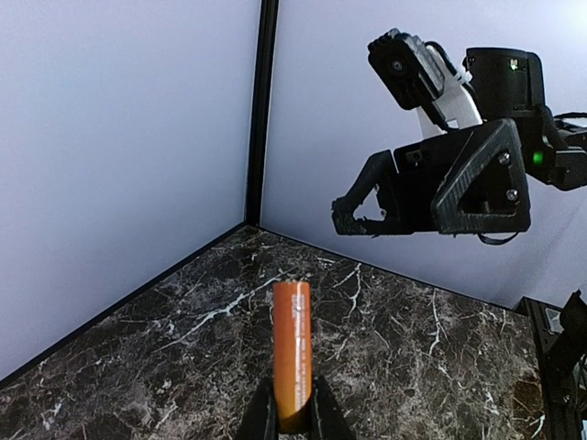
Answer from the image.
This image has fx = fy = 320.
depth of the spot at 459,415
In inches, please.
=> Approximately 13.0 inches.
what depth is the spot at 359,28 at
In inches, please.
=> Approximately 22.6 inches.
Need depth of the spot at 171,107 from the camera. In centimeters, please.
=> Approximately 50.9 centimeters.
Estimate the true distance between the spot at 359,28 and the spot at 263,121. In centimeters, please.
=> Approximately 32.1 centimeters.
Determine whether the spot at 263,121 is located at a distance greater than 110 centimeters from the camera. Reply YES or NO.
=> NO.
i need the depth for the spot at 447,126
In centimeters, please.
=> Approximately 18.8 centimeters.
